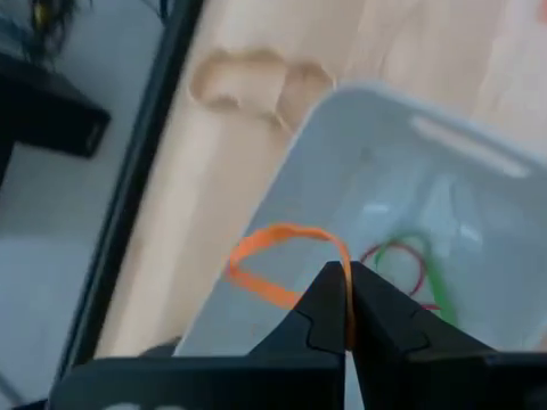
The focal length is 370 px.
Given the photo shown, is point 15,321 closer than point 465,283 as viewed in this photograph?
No

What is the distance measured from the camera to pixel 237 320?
0.227m

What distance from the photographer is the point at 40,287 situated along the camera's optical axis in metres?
1.742

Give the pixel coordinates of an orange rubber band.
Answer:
(270, 256)

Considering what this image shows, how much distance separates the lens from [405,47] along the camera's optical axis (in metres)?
0.241

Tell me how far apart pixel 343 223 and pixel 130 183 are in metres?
0.201

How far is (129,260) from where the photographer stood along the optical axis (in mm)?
344

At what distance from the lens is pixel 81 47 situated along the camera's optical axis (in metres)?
1.822

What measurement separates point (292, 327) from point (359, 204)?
18.6 cm

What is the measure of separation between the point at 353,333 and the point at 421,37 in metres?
0.221

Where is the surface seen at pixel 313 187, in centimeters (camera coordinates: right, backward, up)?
(2.4, -21.4, 1.0)

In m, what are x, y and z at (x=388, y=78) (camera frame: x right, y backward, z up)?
(0.078, -0.245, 0.086)

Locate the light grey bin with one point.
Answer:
(474, 154)

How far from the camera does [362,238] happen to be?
0.239 meters

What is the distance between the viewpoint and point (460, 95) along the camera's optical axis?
21.9 centimetres

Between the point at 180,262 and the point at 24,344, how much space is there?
187.1 centimetres

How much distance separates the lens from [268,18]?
0.991 feet

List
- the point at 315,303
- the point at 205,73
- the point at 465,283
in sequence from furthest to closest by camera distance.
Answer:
the point at 205,73 → the point at 465,283 → the point at 315,303

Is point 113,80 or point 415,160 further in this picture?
point 113,80

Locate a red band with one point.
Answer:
(408,261)
